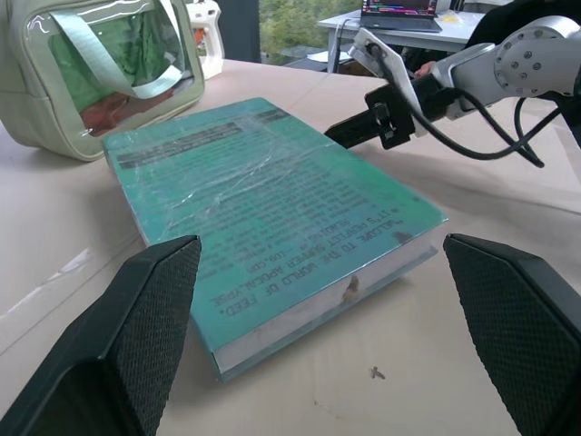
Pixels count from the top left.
Q1. Can you tell me whether pixel 132,239 or pixel 224,307 is closer to the camera?
A1. Pixel 224,307.

Q2. Which of pixel 269,163 and pixel 159,29 is at the front, depth-wise?
A2. Pixel 269,163.

Q3. In this photo, does pixel 167,18 lie less than 300mm from the point the shot was taken from? Answer yes or no.
A3. No.

Q4. the depth at pixel 427,88? (in mm)
A4. 332mm.

Q5. What's the distance from my viewpoint to pixel 294,291? (in mm)
A5. 190mm.

Q6. From pixel 427,88, how far is pixel 132,239? (in mm)
A6. 294mm.

Q7. How far would I have to move to get from pixel 294,291 to pixel 269,163 in a straight line? (in mm)
A7. 128mm.

